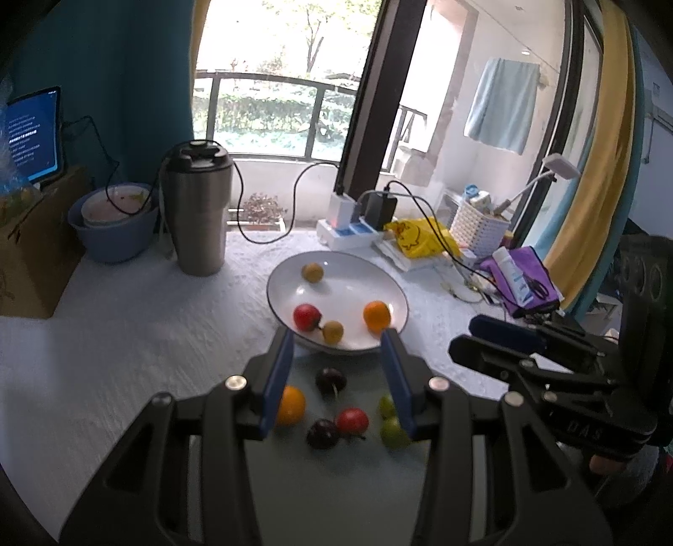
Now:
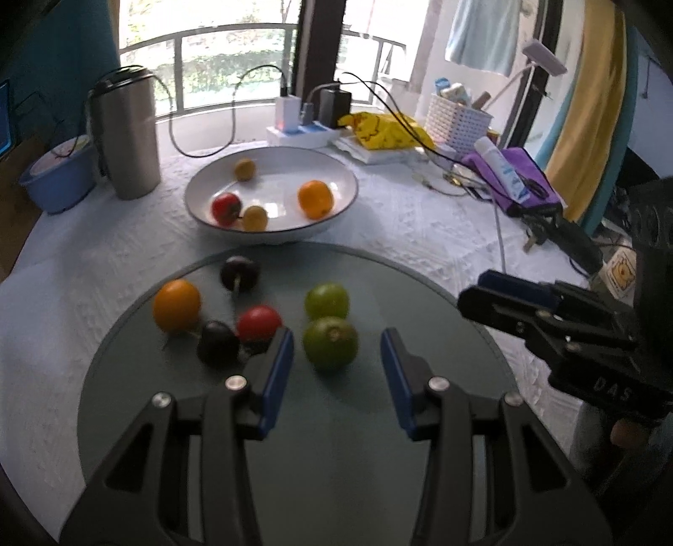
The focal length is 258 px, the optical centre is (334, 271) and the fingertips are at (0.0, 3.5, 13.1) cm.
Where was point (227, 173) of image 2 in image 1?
[299, 275]
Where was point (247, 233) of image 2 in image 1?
[331, 348]
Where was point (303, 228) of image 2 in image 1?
[374, 348]
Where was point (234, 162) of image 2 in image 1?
[304, 265]
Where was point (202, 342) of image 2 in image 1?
[315, 435]
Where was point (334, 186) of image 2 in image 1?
[391, 307]
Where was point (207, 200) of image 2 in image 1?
[285, 302]
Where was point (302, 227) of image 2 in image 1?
[375, 348]
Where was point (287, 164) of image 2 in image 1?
[349, 274]
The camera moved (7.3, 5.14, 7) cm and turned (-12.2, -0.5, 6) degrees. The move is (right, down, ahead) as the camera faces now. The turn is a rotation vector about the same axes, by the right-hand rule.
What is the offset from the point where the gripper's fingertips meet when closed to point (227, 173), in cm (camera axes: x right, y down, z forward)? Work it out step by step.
Same point in image 1: (299, 275)
Lens distortion: too large to triangulate
Depth by eye ≈ 27.1 cm
Right of the camera ≈ -12.6 cm
Down from the camera ≈ -11.6 cm
From the fingertips = (right, down, depth) - fingertips = (-12.6, -11.6, 27.1) - (0.0, 3.5, 13.1) = (-12.6, -15.1, 14.0) cm
If I closed now, would that point be between the fingertips? no
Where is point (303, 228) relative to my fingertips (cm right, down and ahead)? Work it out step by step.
Same point in image 1: (374, 348)
Lens distortion: small
Without the rotation = (374, 348) rotated by (12.2, 0.5, -6) degrees = (380, 287)
Shift in x = 380 - 303 = 77 px
Pixels from centre = 380 - 334 = 46 px
Depth = (focal length · move right - pixels from centre · move ahead) / shift = (258 · 7.3 - 46 · 7) / 77 = (1883.4 - 322) / 77 = 1561.4 / 77 = 20.3 cm
Right of the camera = (x - centre x) · depth / focal length = (303 - 334) · 20.3 / 258 = -2.4 cm
Down from the camera = (y - centre y) · depth / focal length = (228 - 271) · 20.3 / 258 = -3.4 cm
From the fingertips = (right, down, depth) - fingertips = (-2.4, -3.4, 20.3) - (0.0, 3.5, 13.1) = (-2.4, -6.9, 7.2) cm
If I closed now, would that point be between the fingertips? no
